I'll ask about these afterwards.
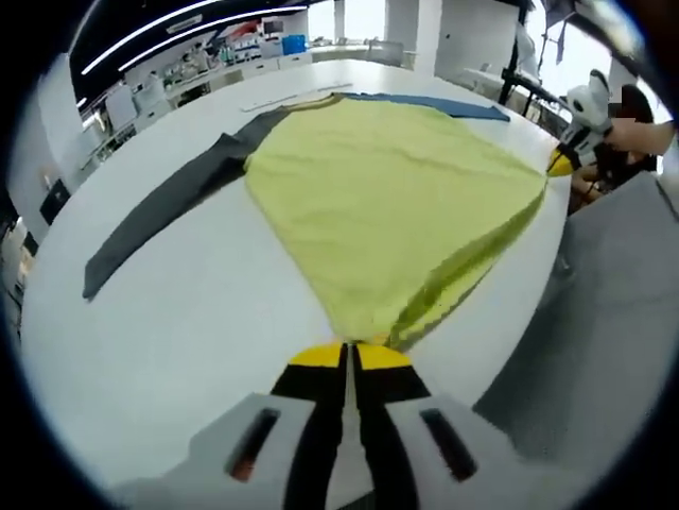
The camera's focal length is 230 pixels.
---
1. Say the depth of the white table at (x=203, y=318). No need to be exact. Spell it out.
fourteen centimetres
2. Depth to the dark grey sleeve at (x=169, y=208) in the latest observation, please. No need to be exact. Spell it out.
twenty-one centimetres
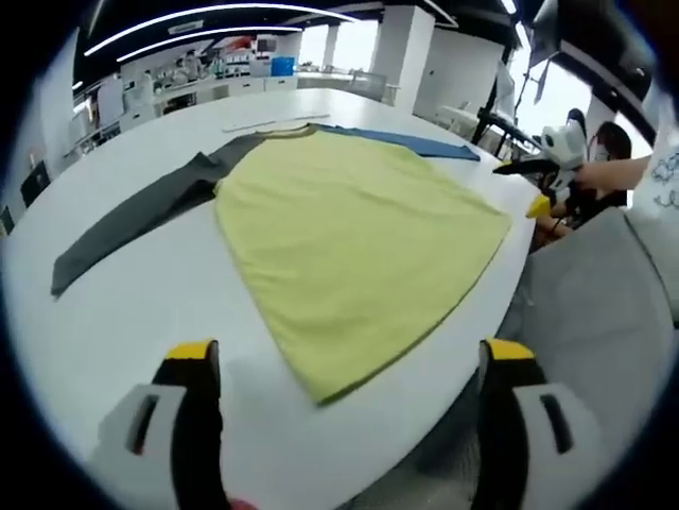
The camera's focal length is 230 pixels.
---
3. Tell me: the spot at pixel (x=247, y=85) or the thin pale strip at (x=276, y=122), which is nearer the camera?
the thin pale strip at (x=276, y=122)
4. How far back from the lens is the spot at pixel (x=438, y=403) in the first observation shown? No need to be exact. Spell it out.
six centimetres
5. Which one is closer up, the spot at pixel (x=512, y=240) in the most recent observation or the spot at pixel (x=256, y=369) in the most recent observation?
the spot at pixel (x=256, y=369) in the most recent observation
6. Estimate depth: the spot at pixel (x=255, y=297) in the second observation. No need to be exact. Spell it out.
sixteen centimetres
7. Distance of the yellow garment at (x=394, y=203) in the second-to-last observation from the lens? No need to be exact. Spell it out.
twenty centimetres
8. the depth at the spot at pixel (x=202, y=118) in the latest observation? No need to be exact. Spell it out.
fifty centimetres
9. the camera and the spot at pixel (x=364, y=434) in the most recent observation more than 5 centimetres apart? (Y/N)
Y
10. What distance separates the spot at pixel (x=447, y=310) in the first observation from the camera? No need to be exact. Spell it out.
fourteen centimetres
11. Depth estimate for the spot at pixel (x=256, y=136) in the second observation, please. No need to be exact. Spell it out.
thirty-seven centimetres
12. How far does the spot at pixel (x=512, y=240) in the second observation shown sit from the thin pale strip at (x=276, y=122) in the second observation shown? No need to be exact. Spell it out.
fifty-five centimetres
